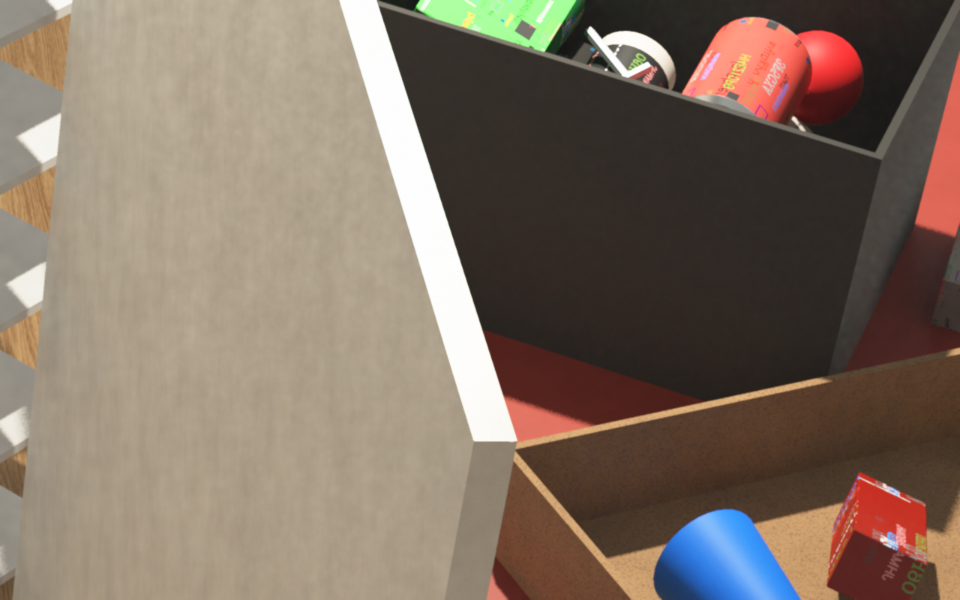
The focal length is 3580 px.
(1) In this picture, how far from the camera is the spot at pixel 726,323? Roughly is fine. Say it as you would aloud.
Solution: eight feet
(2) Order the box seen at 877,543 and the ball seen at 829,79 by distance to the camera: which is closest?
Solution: the box
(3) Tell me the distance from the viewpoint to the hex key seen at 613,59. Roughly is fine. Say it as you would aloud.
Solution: eight feet
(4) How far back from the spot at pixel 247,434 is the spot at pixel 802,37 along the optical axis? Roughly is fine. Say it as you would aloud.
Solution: one foot
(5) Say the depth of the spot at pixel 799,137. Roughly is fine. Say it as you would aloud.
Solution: eight feet
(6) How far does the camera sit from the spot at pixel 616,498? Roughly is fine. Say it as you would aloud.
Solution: seven feet
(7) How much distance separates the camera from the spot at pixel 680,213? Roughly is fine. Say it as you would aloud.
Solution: eight feet
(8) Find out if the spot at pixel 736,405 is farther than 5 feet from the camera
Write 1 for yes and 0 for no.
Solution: 1
